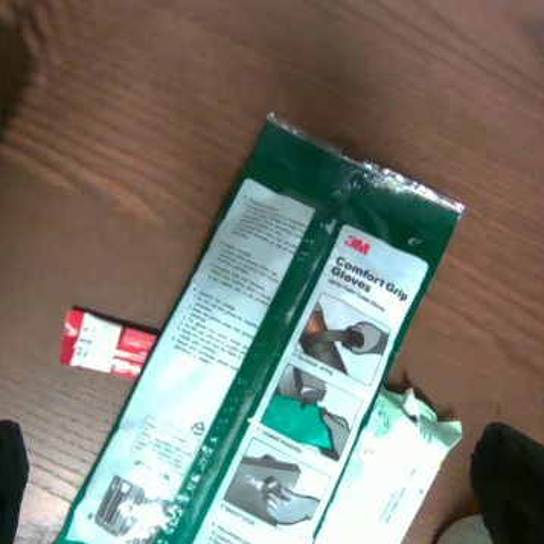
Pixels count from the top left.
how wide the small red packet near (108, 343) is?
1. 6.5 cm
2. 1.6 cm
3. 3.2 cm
3
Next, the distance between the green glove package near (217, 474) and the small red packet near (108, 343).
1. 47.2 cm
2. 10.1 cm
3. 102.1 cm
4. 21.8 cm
2
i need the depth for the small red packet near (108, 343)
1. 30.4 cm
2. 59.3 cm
1
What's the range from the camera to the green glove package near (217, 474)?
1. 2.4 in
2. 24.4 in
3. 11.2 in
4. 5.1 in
3
